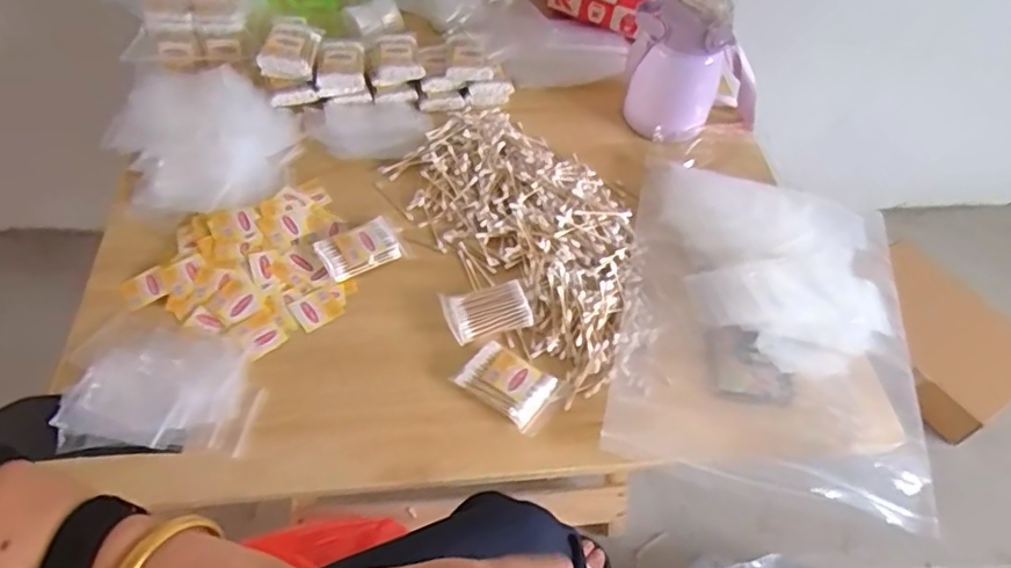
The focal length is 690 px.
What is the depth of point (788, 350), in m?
0.668
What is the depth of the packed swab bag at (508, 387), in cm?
63.0
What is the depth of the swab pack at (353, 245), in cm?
70.8
